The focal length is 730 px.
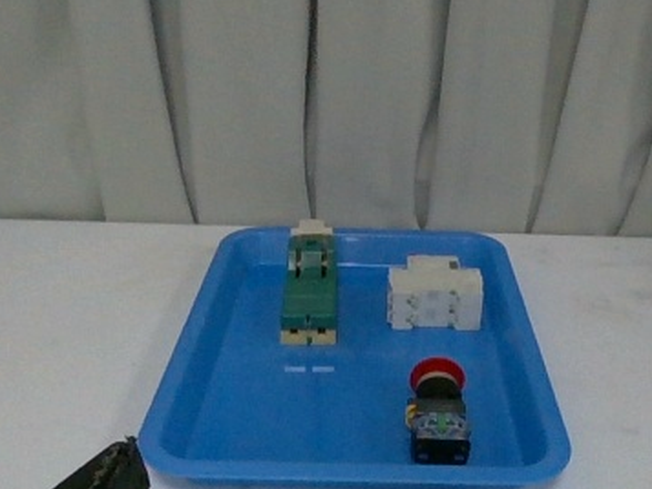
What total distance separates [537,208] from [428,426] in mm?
361

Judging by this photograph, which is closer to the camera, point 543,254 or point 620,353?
point 620,353

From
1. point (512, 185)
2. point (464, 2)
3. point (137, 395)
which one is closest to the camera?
point (137, 395)

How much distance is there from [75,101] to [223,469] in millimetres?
423

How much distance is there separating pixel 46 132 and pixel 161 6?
0.566 feet

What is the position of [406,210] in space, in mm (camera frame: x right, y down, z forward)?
(81, -33, 735)

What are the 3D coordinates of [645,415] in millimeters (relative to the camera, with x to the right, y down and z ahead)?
(229, 122, 502)

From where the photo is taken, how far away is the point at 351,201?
73.9 centimetres

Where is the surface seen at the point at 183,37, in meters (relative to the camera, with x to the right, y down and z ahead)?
(-0.125, -0.182, 0.663)

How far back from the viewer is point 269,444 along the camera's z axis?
481mm

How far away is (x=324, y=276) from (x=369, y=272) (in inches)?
3.20

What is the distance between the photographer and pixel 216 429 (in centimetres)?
49.5

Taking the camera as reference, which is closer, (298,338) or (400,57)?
(298,338)

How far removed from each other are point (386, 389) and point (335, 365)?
0.156 ft

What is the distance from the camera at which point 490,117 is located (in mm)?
678

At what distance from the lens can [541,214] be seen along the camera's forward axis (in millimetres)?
737

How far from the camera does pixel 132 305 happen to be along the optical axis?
63.8 cm

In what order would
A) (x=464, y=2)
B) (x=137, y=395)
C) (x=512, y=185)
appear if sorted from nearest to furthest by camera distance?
(x=137, y=395) → (x=464, y=2) → (x=512, y=185)

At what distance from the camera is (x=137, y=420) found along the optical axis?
50.5 centimetres

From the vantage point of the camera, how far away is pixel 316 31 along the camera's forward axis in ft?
2.153

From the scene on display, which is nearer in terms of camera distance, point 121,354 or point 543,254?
point 121,354

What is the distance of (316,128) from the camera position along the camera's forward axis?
2.296 feet

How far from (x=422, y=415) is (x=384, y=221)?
0.318 metres
